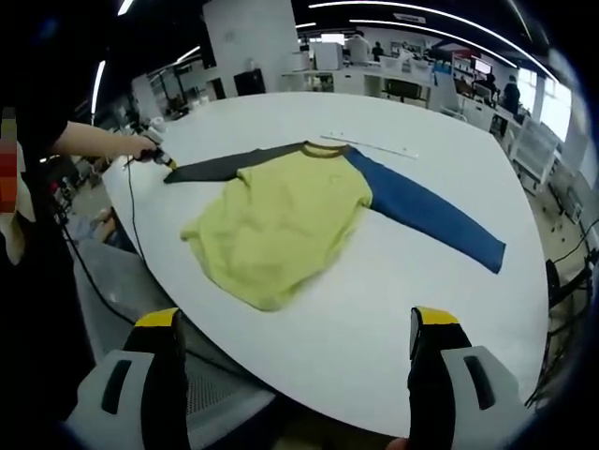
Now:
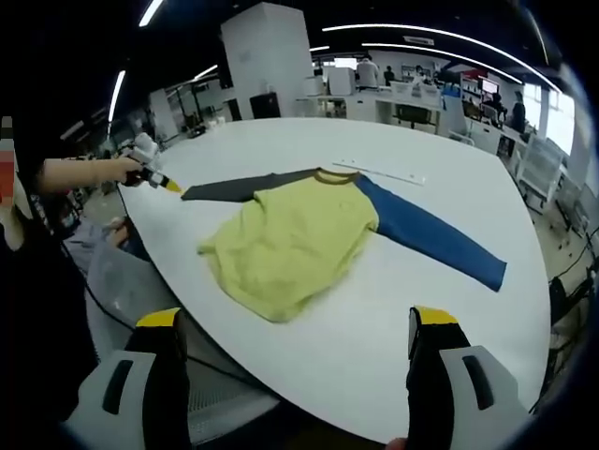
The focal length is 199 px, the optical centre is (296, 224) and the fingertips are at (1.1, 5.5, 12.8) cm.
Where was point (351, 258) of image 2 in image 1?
[343, 237]
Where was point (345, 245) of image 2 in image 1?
[337, 223]
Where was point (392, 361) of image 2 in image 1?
[390, 349]
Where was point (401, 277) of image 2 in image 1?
[398, 258]
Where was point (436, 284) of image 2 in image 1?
[434, 265]
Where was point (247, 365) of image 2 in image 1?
[237, 357]
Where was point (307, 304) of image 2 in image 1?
[298, 289]
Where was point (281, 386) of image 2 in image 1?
[274, 379]
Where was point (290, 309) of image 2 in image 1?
[281, 295]
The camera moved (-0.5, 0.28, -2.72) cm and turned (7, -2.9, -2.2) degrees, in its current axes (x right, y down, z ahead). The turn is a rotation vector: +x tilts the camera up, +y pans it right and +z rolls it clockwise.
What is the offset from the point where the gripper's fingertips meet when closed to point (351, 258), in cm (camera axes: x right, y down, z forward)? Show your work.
Same point in image 1: (343, 237)
Lens distortion: small
With the camera's turn undone = (343, 237) rotated by (-7, 2.9, 2.2) degrees = (354, 264)
Shift in y = 264 − 258 = 6 px, too small to triangulate
Depth by eye ≈ 32.6 cm
Right of the camera ≈ 9.3 cm
Down from the camera ≈ 5.7 cm
From the fingertips = (right, down, depth) − fingertips = (9.3, 5.7, 32.6) − (1.1, 5.5, 12.8) = (8.2, 0.2, 19.8) cm
Would the fingertips close on that exact spot? no
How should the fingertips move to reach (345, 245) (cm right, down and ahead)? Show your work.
Same point in image 1: (337, 223)
Lens distortion: small
With the camera's turn undone = (337, 223) rotated by (-7, 2.9, 2.2) degrees = (348, 249)
Shift in y = 249 − 245 = 4 px, too small to triangulate
Depth by eye ≈ 35.0 cm
Right of the camera ≈ 8.9 cm
Down from the camera ≈ 3.7 cm
From the fingertips = (right, down, depth) − fingertips = (8.9, 3.7, 35.0) − (1.1, 5.5, 12.8) = (7.8, -1.8, 22.2) cm
Would the fingertips close on that exact spot? no
